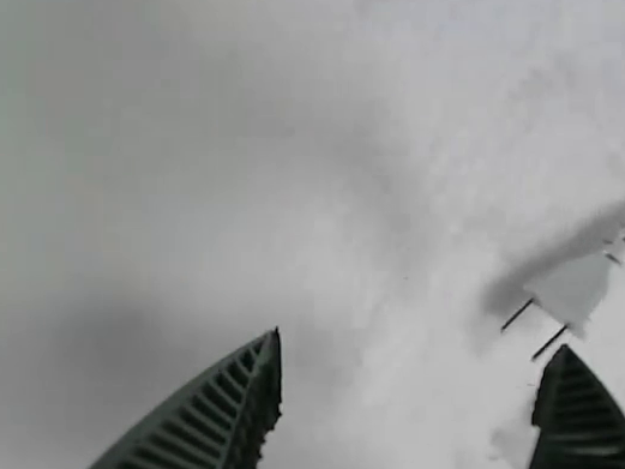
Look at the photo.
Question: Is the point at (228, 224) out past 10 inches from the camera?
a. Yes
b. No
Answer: b. No

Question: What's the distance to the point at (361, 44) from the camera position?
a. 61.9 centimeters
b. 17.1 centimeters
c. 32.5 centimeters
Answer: b. 17.1 centimeters

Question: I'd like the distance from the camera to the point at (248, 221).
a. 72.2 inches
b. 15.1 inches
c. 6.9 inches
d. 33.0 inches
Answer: c. 6.9 inches

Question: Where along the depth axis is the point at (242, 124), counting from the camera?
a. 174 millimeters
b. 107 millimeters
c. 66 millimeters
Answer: a. 174 millimeters

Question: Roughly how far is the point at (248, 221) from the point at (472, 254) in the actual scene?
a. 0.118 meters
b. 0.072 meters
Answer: b. 0.072 meters

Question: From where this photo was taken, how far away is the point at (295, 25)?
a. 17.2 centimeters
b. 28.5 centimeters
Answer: a. 17.2 centimeters

